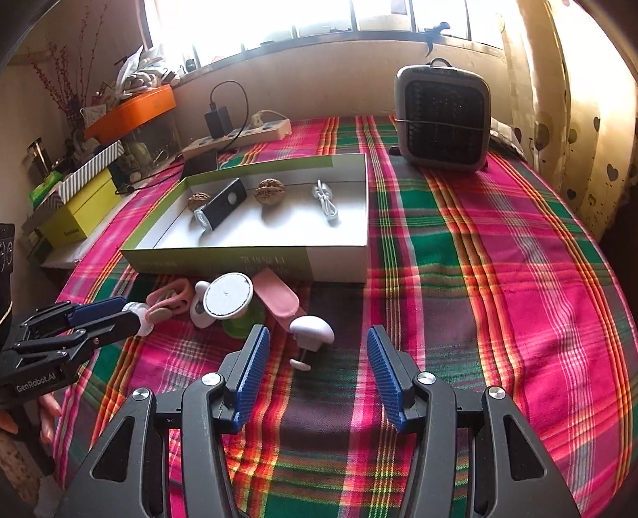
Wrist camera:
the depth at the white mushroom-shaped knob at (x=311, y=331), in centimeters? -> Estimated at 13 centimeters.
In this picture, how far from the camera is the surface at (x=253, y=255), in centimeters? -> Somewhere near 17 centimeters.
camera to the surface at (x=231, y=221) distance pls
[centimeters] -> Estimated at 26 centimeters.
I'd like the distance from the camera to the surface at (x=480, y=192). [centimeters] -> 24 centimeters, roughly.
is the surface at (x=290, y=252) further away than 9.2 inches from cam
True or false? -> false
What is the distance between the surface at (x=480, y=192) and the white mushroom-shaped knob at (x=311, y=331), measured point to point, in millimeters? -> Estimated: 248 millimeters.
